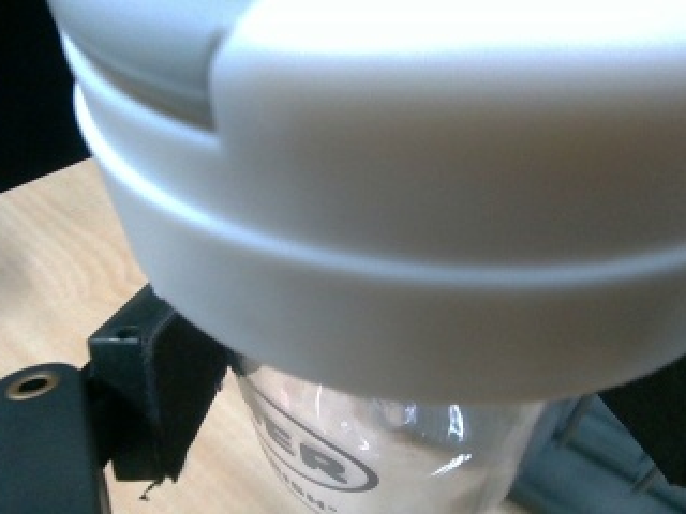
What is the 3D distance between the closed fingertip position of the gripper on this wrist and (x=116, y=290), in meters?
0.265

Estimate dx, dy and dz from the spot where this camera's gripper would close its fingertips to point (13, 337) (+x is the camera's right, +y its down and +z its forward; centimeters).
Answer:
(-21.6, 4.4, 18.1)

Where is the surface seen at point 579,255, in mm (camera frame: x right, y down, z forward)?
(21, 0, 41)

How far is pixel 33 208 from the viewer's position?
0.401 meters

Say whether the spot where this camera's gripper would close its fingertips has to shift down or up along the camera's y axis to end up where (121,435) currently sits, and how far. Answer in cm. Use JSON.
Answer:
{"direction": "down", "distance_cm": 2.1}

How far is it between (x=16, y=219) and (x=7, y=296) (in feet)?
0.325

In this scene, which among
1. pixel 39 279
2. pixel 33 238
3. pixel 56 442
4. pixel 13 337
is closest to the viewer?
pixel 56 442

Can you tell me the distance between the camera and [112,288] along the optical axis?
320mm

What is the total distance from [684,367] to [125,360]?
84 mm

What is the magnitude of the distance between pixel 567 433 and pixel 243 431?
152 millimetres

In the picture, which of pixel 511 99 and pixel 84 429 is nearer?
pixel 511 99

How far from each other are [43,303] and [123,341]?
11.79 inches

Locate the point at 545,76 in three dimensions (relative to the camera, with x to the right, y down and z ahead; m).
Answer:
(0.015, -0.013, 0.033)

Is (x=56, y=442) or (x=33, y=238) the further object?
(x=33, y=238)

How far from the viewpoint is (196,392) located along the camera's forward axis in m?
0.082

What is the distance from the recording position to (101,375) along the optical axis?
7.0cm

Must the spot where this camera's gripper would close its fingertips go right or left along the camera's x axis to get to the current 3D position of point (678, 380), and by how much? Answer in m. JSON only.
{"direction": "right", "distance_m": 0.041}

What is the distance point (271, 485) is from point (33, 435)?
7.04 inches

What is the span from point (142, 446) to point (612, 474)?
0.194m

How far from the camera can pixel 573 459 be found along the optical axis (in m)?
0.196

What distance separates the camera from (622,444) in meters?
0.194

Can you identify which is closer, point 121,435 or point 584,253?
point 584,253

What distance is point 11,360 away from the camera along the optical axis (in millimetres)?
279

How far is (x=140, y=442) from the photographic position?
72 mm

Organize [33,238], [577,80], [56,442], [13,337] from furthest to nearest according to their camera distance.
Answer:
1. [33,238]
2. [13,337]
3. [56,442]
4. [577,80]

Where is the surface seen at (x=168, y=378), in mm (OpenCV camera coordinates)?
(-27, 19, 73)

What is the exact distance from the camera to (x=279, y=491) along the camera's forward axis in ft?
0.695
